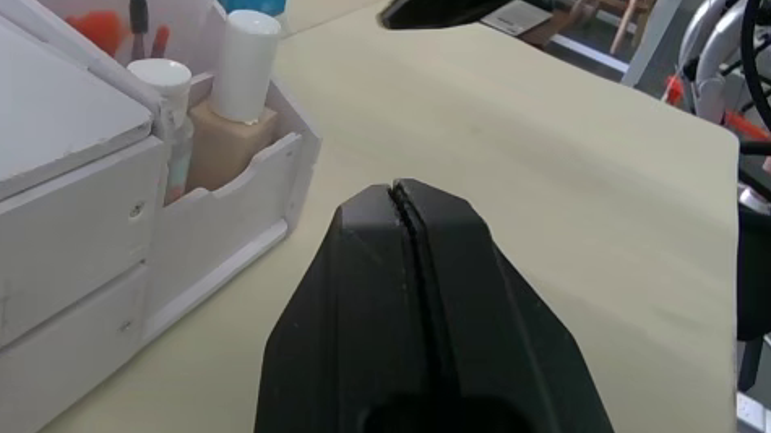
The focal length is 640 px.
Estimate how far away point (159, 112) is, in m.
0.20
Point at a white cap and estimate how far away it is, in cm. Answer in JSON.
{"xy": [241, 81], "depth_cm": 27.7}
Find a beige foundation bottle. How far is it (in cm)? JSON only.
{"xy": [232, 120], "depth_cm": 28.6}
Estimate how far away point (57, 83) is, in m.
0.20
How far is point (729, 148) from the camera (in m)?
0.59
